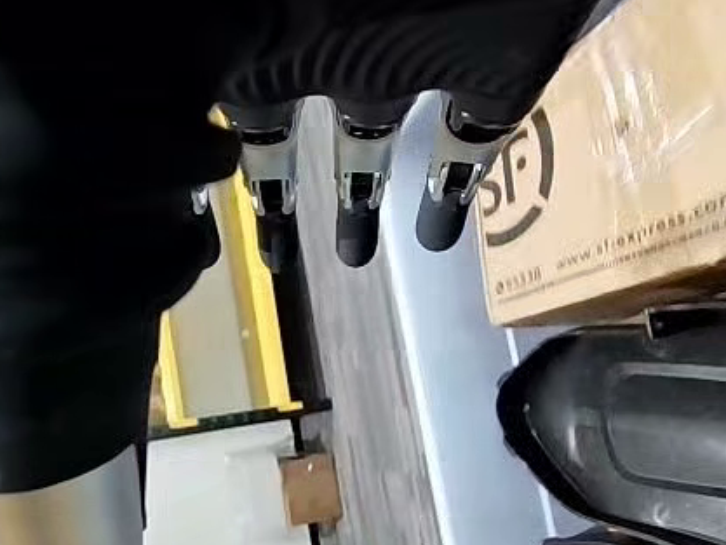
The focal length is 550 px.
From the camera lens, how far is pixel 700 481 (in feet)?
0.980

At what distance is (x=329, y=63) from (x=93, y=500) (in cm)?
6.7

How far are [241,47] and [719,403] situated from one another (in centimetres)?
31.7

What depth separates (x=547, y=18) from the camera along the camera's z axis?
0.080 meters

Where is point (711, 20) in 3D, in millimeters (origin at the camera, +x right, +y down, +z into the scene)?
(136, -98, 247)

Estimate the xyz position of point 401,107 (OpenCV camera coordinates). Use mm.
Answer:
(8, -35, 126)

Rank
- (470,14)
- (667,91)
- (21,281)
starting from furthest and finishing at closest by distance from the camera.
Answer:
(667,91) > (470,14) > (21,281)

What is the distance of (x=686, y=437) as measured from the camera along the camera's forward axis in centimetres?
30.5

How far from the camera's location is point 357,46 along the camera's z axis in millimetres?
78

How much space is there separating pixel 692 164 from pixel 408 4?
0.223 m

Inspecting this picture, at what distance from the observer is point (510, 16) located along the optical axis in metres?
0.078

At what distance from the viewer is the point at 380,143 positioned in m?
0.142

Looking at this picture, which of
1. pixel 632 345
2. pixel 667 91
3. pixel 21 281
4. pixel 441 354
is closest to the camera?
pixel 21 281

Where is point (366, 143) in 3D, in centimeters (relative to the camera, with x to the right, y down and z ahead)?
(0.0, -3.1, 14.2)

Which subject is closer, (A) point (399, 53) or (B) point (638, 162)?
(A) point (399, 53)

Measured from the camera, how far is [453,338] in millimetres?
415

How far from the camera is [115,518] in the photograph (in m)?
0.070

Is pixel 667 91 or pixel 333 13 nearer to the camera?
pixel 333 13

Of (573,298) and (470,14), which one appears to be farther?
(573,298)

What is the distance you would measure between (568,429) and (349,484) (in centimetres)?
140.9

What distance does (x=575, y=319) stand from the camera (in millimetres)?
357

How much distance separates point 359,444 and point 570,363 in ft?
4.246

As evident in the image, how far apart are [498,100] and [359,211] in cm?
7.1
